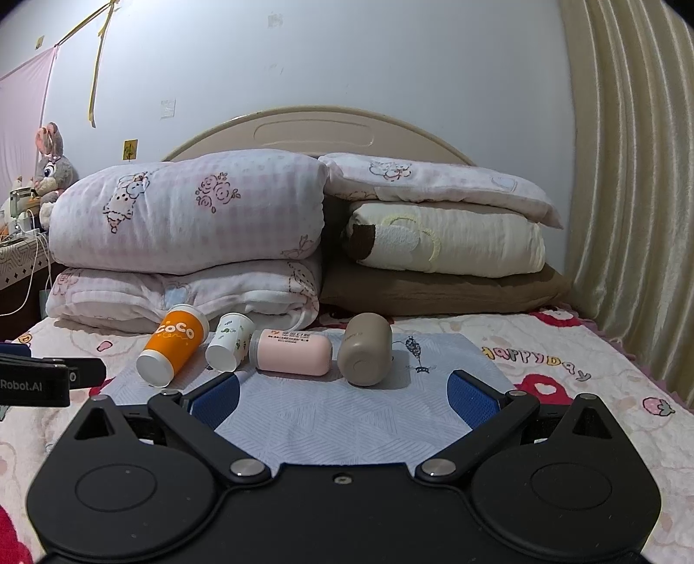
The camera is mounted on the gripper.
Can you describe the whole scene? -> A bed with a patterned cover has a row of cup-like items lying on a light blue cloth. Behind them are thick folded quilts and a curved headboard against a pale wall. A beige curtain hangs on the right, a plush toy sits at the left, and a black gripper fills the foreground.
Of the two, pixel (x=387, y=119) and the pink bottle-like cup at (x=294, y=351), which one is farther back? -> Pixel (x=387, y=119)
whats closer to the camera the taupe cup at (x=364, y=349) or pixel (x=372, y=268) -> The taupe cup at (x=364, y=349)
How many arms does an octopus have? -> Eight arms
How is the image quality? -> Fairly clear, with soft indoor light
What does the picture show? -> A black gripper is in front of a bed where several cups and similar containers lie on a pale blue cloth, with folded bedding behind them.
Of pixel (x=508, y=197) and the pale blue mat at (x=347, y=412), which is a longer way from the camera? -> Pixel (x=508, y=197)
What depth would a depth sensor at the camera report for pixel (x=154, y=57)? Roughly is fine. Write numbers in words. -> Eighty-nine centimetres
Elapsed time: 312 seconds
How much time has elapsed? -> 312 seconds have elapsed.
